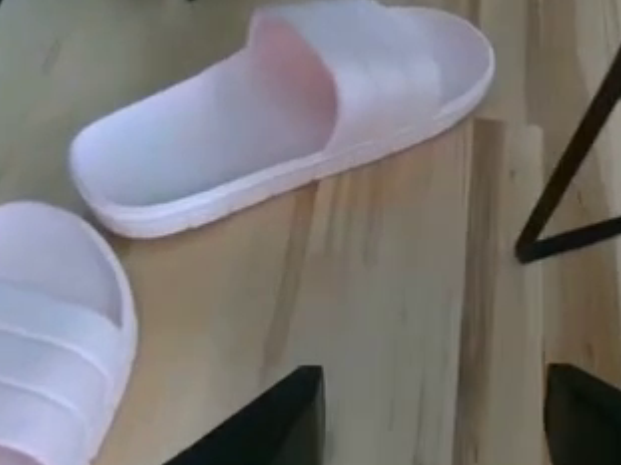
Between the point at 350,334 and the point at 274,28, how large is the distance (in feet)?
0.56

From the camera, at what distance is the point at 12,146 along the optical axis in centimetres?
39.9

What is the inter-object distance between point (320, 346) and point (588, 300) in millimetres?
149

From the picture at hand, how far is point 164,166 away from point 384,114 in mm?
121

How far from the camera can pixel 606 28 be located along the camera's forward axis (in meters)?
0.45

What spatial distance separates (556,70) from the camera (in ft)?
1.41

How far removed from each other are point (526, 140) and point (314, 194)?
13.8 cm

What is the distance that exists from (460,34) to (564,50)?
0.09 metres

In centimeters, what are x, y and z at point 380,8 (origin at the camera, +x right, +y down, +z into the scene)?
(4.2, -13.1, 38.9)

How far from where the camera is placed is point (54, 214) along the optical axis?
339 millimetres

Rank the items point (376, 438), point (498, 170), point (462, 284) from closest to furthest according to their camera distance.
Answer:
point (376, 438), point (462, 284), point (498, 170)

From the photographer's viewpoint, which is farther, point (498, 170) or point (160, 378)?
point (498, 170)

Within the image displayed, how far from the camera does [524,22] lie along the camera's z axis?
451 mm

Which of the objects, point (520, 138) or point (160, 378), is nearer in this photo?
point (160, 378)

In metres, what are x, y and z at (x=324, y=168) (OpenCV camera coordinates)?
(0.009, -0.036, 0.374)

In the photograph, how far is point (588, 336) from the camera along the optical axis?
1.088ft

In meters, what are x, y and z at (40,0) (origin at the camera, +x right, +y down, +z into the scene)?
(-0.175, -0.151, 0.460)

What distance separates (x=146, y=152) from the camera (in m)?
0.36

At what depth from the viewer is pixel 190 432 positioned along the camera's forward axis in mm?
312

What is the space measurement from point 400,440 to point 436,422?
0.02 metres

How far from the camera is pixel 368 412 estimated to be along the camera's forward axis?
1.031ft

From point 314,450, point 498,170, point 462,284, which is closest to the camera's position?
point 314,450

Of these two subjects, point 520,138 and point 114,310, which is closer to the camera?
point 114,310
